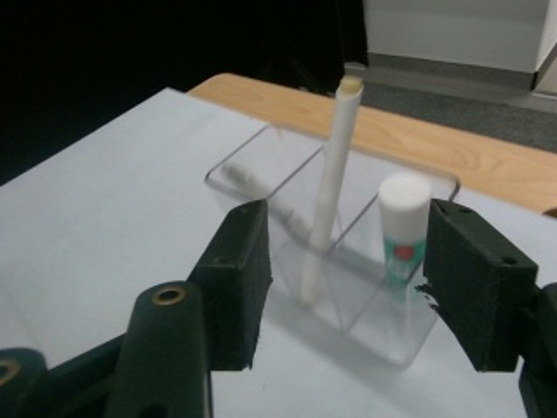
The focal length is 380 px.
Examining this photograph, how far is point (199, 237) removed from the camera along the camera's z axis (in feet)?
1.111

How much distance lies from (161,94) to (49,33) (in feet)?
1.642

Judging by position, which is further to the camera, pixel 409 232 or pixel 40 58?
pixel 40 58

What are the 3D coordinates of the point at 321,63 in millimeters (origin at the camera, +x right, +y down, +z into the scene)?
(161, -540, 1394)

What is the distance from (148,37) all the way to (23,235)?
823mm

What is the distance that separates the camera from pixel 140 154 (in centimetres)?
46.8

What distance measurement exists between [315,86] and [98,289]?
129.4 centimetres

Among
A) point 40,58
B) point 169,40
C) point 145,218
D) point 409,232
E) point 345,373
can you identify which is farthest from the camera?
point 169,40

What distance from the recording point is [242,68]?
1366 millimetres

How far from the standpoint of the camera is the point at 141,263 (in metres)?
0.335

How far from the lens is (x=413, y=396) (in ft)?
0.659

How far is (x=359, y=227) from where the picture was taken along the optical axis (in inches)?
8.03

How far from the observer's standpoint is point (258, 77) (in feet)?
4.729

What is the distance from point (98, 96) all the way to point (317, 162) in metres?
0.954

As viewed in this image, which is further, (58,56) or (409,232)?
(58,56)

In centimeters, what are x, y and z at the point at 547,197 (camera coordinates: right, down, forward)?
(22.3, -0.9, 29.2)

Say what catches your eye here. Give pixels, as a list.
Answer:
- leaning white pen (329, 187)
- clear organizer (420, 335)

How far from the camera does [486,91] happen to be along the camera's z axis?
4.885ft
